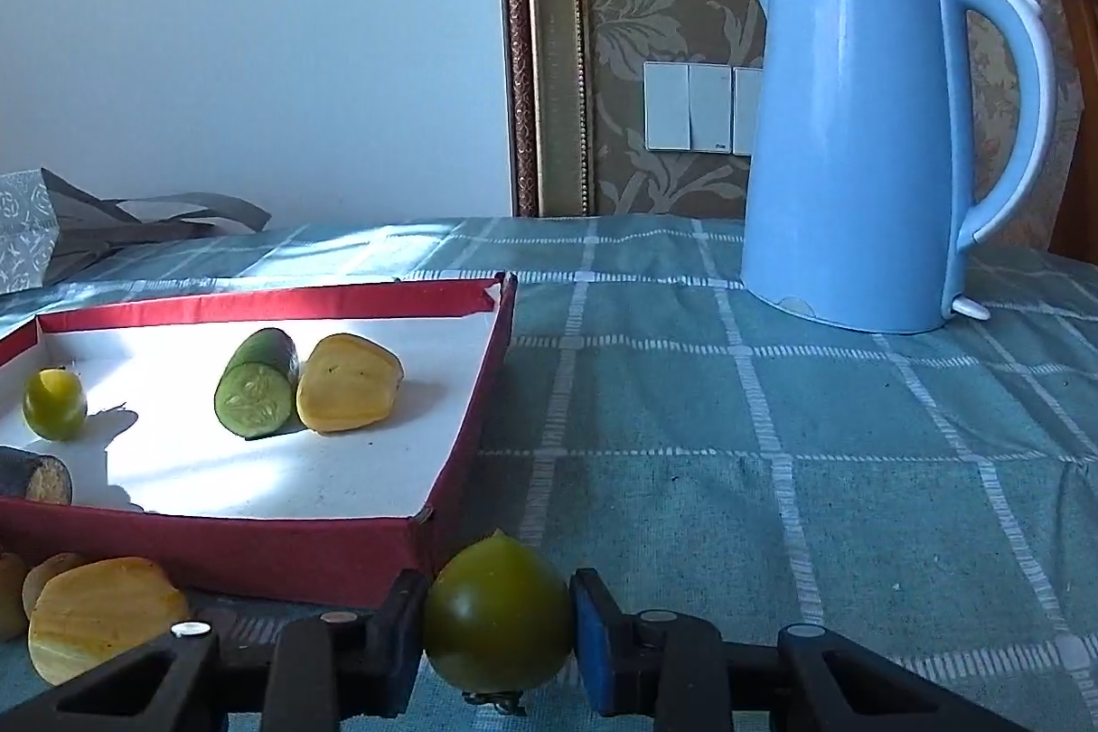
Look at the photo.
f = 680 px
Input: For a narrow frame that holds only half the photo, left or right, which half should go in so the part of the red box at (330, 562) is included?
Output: left
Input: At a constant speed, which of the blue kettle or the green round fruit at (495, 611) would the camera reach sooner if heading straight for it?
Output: the green round fruit
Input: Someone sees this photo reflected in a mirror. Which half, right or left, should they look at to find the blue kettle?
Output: left
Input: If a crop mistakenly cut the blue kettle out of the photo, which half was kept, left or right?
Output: left
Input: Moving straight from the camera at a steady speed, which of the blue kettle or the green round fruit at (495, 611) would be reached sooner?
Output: the green round fruit
